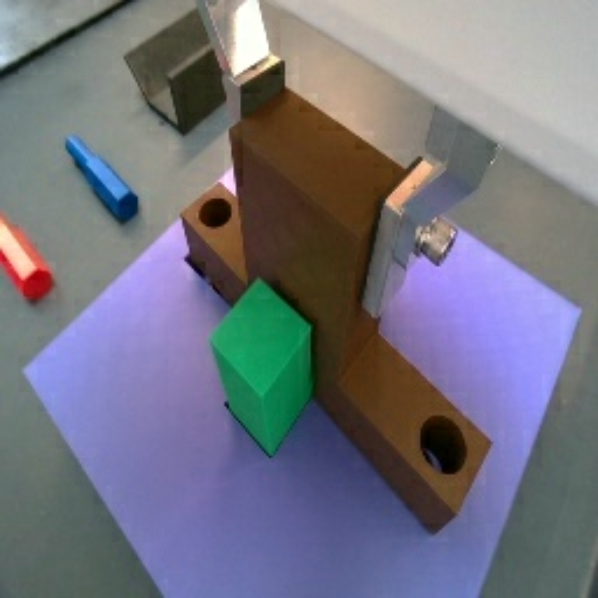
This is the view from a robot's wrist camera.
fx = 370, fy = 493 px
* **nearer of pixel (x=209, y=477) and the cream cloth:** Cream cloth not found.
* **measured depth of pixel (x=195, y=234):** 227 millimeters.
